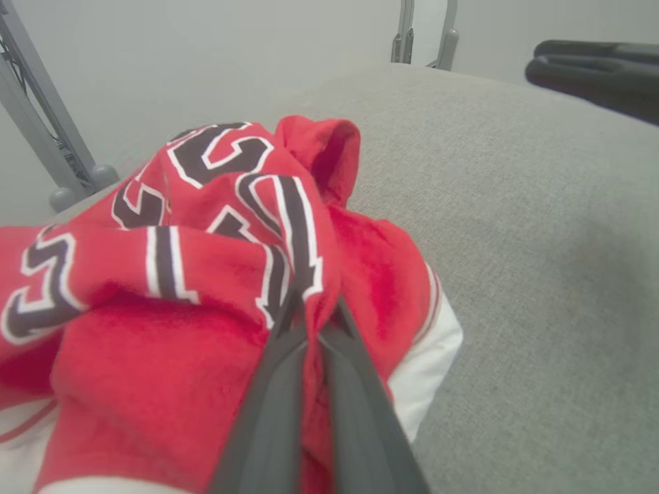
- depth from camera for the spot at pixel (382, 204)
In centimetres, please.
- 27.0 centimeters
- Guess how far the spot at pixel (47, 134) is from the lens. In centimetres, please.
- 48.8 centimeters
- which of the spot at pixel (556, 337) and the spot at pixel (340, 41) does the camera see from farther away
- the spot at pixel (340, 41)
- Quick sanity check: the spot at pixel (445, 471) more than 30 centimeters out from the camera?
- no
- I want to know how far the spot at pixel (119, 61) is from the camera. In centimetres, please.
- 52.7 centimeters
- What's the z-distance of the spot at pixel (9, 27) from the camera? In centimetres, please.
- 40.5 centimeters
